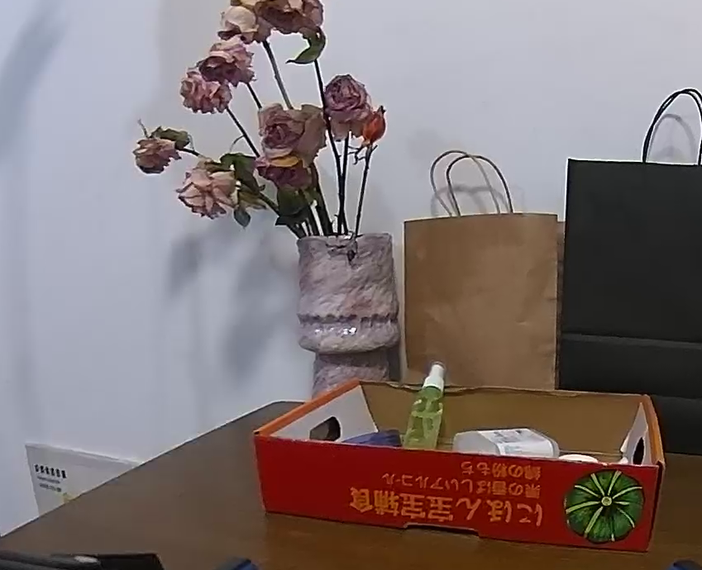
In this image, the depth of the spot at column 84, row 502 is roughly 54.9 centimetres.
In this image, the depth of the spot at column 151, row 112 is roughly 105.8 centimetres.
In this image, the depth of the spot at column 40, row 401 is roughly 126.0 centimetres.
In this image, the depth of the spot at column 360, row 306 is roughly 76.7 centimetres.
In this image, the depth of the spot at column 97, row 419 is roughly 117.1 centimetres.
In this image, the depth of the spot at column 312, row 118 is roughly 69.0 centimetres.
